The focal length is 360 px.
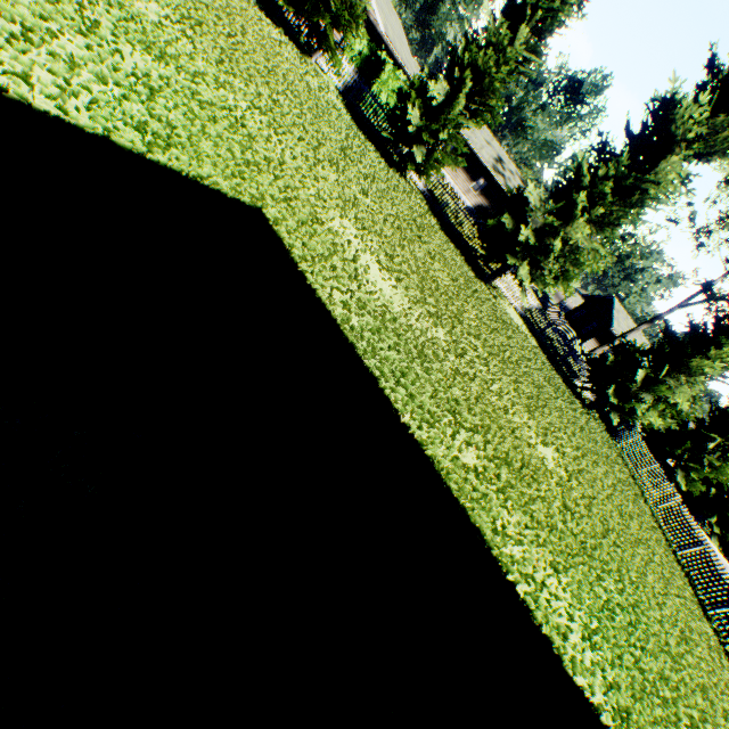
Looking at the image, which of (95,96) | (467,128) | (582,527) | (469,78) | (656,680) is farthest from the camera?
(467,128)

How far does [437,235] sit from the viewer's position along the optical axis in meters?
16.2

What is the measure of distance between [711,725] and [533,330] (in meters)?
18.4

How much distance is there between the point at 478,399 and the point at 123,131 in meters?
7.31

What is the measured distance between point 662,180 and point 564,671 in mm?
17872

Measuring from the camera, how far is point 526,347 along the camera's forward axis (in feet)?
55.2

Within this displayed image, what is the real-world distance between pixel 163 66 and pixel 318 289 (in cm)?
459

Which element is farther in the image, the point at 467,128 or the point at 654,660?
the point at 467,128

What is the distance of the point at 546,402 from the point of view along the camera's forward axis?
13.2 m

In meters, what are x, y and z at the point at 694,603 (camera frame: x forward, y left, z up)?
(12.30, -11.13, -8.06)

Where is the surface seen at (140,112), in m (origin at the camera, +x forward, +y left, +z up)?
(4.67, 2.87, 3.23)

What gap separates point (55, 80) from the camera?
380cm

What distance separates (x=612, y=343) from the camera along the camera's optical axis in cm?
2064

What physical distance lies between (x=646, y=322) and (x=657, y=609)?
29.6 metres

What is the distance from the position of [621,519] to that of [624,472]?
8099mm

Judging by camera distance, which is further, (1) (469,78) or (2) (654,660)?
(1) (469,78)

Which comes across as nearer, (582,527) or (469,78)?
(582,527)

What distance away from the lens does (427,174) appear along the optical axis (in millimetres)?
18625

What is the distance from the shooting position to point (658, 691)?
6375 millimetres

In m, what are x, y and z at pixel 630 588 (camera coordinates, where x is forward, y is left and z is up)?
(8.37, -6.11, -5.14)

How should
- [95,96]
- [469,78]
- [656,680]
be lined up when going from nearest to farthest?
[95,96] < [656,680] < [469,78]

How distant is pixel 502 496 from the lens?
20.5 ft

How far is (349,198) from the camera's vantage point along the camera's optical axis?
9312mm
